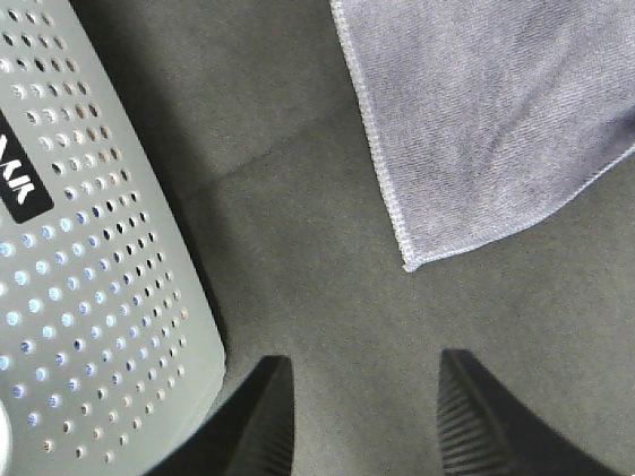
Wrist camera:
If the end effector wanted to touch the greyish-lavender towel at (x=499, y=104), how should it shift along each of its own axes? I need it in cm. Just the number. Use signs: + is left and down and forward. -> [-7, -4, 17]
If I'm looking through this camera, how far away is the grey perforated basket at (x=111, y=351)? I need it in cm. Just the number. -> 23
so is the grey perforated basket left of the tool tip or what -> Yes
